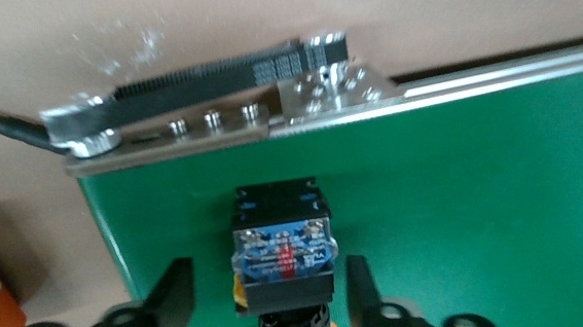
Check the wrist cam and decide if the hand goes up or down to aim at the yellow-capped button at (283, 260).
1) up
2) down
1
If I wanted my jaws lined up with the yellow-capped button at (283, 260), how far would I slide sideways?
right by 0.007 meters
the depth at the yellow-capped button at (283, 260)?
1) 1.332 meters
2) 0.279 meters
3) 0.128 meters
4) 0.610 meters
3
